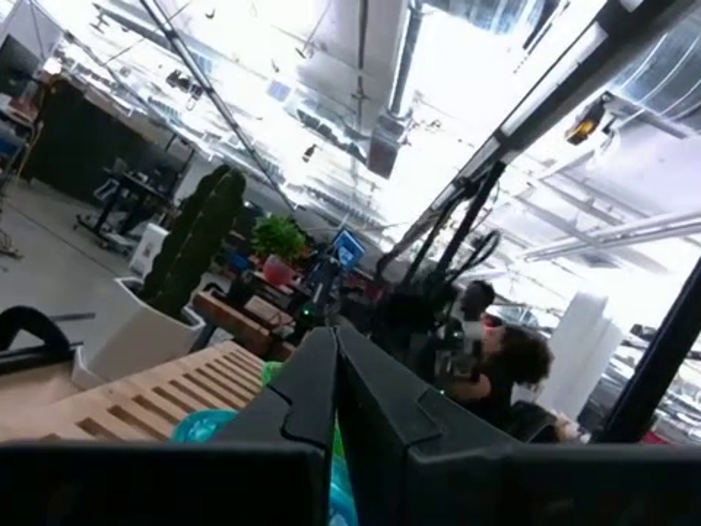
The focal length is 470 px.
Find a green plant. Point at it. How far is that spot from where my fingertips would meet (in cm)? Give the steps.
Where the fingertips would meet: at (340, 349), depth ≈ 11.0 cm
Green plant: at (211, 206), depth ≈ 64.1 cm
Forward = object depth - fingertip depth = 64.1 - 11.0 = 53.1 cm
Right of the fingertips ≈ -12.6 cm
Down from the fingertips ≈ -10.0 cm
Distance = √(forward² + right² + down²) = √(53.1² + (-12.6)² + (-10.0)²) = 55.5 cm
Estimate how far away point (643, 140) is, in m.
3.377
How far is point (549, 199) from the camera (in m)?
4.716
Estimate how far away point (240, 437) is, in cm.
6.0
